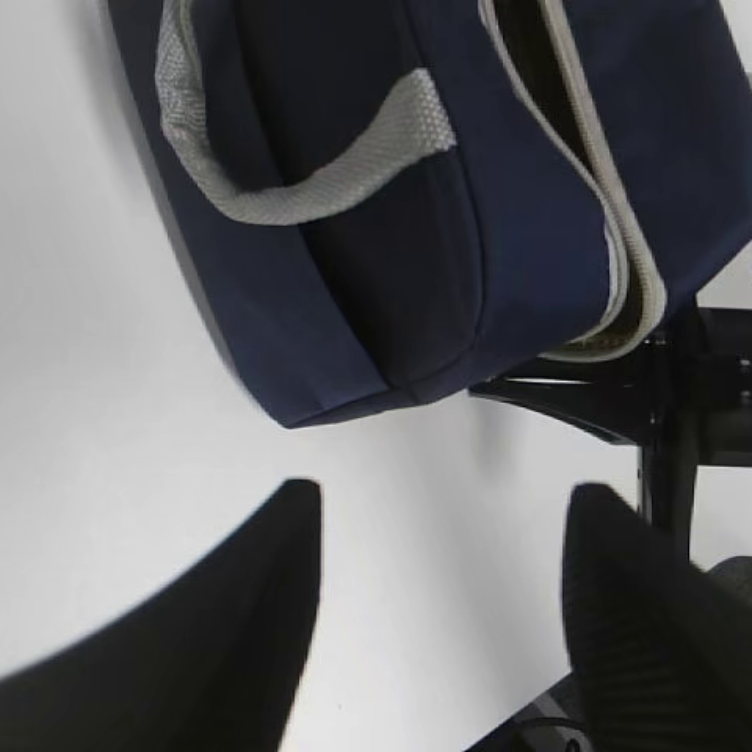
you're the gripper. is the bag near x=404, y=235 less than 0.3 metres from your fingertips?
yes
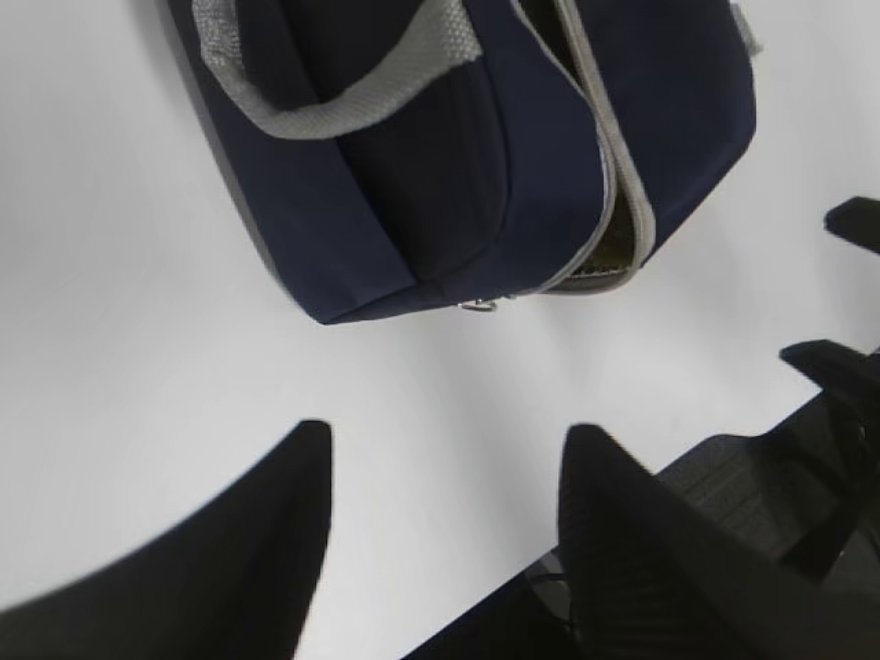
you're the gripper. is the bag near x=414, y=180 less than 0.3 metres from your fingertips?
yes
